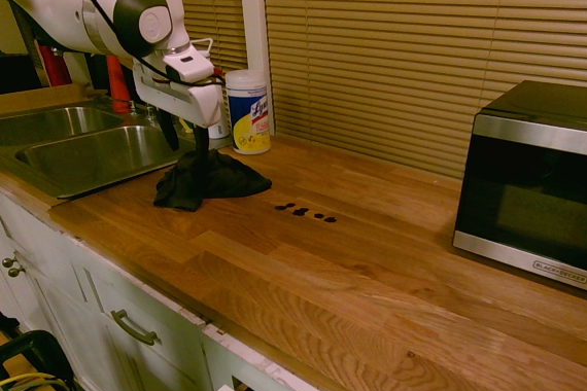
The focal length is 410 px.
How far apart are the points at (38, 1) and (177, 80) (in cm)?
19.3
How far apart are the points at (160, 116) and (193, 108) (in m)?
0.134
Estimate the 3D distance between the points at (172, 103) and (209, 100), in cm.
9.0
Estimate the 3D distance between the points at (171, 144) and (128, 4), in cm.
31.7
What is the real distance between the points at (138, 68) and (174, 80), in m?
0.126
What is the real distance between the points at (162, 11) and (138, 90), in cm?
23.2
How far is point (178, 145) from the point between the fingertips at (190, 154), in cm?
4.1
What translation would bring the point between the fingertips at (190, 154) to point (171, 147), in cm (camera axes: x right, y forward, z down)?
-4.0, 0.7, -1.6
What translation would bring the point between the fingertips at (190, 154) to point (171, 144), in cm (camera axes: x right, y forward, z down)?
-3.8, 0.2, -2.1
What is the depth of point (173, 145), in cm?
82.7
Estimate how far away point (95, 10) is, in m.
0.535
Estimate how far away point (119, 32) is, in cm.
54.3
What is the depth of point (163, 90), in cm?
72.8
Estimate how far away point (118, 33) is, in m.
0.543
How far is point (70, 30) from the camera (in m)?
0.558
